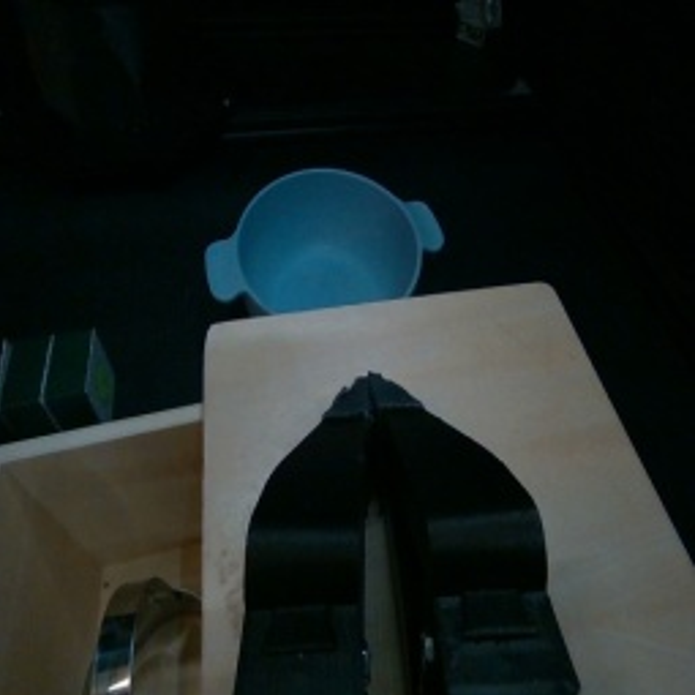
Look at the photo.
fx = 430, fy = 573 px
[request] The spot at (x=205, y=224) vs the spot at (x=96, y=350), which is nearer the lens?
[reply] the spot at (x=96, y=350)
[request] Point to any box.
[reply] (x=410, y=342)
[request] Farther one, the spot at (x=143, y=222) or the spot at (x=404, y=560)?
[reply] the spot at (x=143, y=222)
